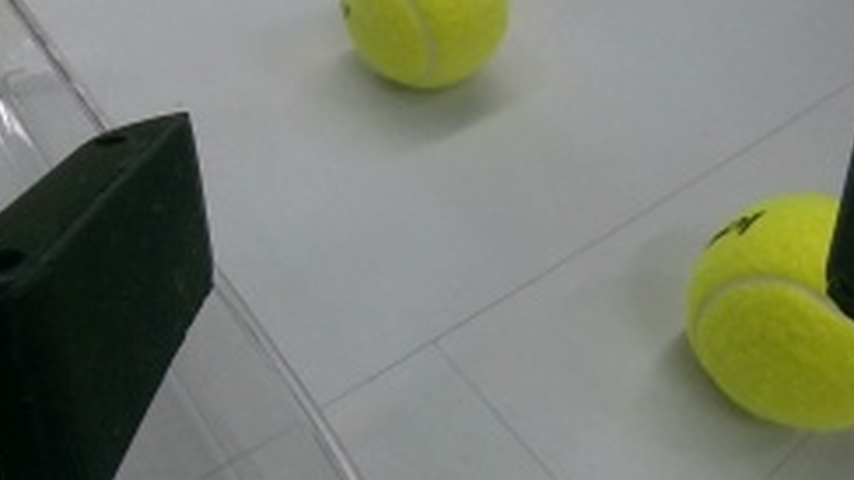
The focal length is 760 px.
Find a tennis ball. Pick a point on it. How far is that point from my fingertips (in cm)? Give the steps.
Where the fingertips would meet: at (505, 187), depth ≈ 10.8 cm
Tennis ball: at (796, 362), depth ≈ 19.1 cm
Ahead = object depth - fingertip depth = 19.1 - 10.8 = 8.3 cm
Right of the fingertips ≈ 7.7 cm
Down from the fingertips ≈ 4.0 cm
Total distance = √(ahead² + right² + down²) = √(8.3² + 7.7² + 4.0²) = 12.0 cm
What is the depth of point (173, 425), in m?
0.20
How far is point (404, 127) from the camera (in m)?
0.30
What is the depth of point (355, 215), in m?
0.26
